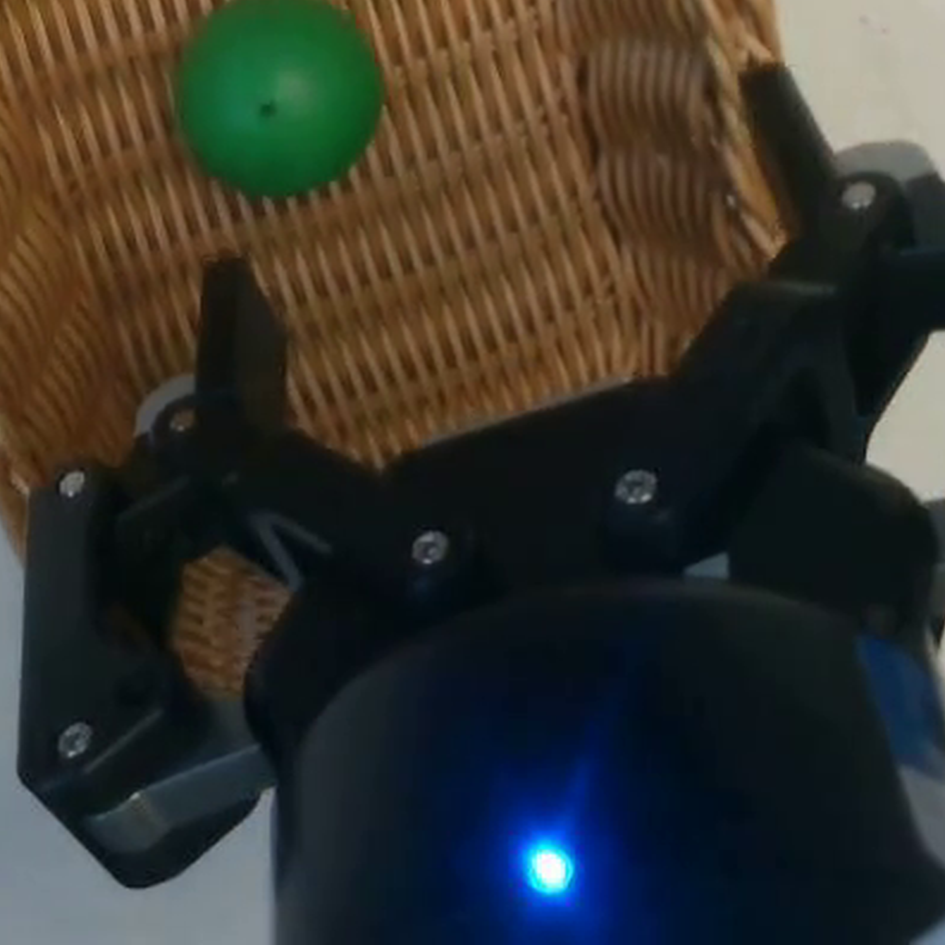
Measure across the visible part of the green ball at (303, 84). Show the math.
Actual size ≈ 4.6 cm
Edge pixels: (179, 126), (376, 61)
Size in the image = √((376 − 179)² + (126 − 61)²) = 207 px
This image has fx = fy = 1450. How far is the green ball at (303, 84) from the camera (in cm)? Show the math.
Depth = focal length × actual size / size in the image = 1450 × 4.6 / 207 = 32.2 cm
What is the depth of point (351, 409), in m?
0.379
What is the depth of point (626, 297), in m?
0.368
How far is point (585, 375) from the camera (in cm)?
37.9
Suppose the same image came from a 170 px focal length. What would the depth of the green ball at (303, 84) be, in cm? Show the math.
Depth = focal length × actual size / size in the image = 170 × 4.6 / 207 = 3.8 cm
